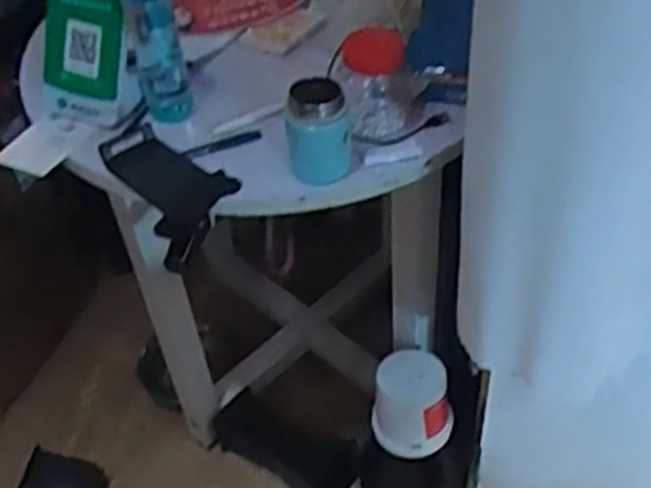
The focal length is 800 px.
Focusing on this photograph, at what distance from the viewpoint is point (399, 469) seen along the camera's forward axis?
1295mm

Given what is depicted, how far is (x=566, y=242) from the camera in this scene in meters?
0.794

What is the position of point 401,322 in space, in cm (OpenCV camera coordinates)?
(11.6, 12.0, 122.0)

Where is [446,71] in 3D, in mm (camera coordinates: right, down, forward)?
(149, -213, 985)

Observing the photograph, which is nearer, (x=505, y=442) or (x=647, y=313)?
(x=647, y=313)

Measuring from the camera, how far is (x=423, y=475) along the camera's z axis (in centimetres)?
128.3

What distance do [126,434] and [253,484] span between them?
25.4 centimetres

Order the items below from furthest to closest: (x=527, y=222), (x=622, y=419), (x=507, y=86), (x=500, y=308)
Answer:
(x=622, y=419) → (x=500, y=308) → (x=527, y=222) → (x=507, y=86)

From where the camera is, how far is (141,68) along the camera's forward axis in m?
0.955

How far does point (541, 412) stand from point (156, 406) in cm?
71.2

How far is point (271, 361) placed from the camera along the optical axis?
4.792 ft

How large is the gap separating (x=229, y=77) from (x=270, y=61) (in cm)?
7.0

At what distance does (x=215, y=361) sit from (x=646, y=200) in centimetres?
96.7

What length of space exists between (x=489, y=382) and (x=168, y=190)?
51.2 centimetres

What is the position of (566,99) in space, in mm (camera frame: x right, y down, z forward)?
(209, -125, 689)

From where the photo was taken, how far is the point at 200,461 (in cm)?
142.6

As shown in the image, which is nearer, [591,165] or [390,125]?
[591,165]

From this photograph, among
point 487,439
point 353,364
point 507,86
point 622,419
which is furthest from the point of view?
point 353,364

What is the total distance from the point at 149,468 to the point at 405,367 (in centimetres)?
54.6

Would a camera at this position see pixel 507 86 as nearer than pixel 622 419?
Yes

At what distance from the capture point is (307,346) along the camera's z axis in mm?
1546

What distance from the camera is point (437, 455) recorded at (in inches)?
49.25

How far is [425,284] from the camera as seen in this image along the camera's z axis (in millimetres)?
1182
